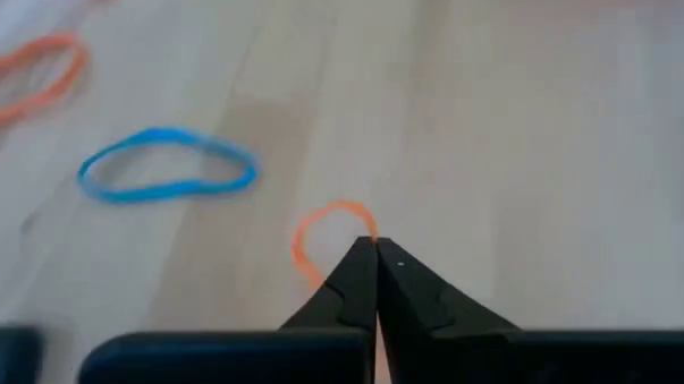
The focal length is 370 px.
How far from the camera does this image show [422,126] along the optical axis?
0.19m

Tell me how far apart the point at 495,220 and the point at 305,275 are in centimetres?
9.1

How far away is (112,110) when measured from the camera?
0.607 ft

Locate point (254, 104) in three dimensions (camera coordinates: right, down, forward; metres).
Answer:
(-0.045, -0.045, 0.191)

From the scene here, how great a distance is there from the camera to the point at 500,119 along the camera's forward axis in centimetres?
19.5

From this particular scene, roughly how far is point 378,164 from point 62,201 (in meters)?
0.15

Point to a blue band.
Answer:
(166, 164)

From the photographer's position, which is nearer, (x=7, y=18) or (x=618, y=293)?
(x=618, y=293)

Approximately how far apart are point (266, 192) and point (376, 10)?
133mm

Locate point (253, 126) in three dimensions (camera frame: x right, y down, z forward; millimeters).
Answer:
(-44, -33, 185)

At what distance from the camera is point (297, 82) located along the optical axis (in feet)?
0.65

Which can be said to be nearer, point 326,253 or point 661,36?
point 326,253

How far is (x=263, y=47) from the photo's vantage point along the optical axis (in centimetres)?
20.6

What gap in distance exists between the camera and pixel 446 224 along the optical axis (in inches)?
6.69

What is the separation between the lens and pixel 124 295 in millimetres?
150

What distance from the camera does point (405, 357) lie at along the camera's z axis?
0.239 ft

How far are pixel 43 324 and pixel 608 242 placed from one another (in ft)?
0.81
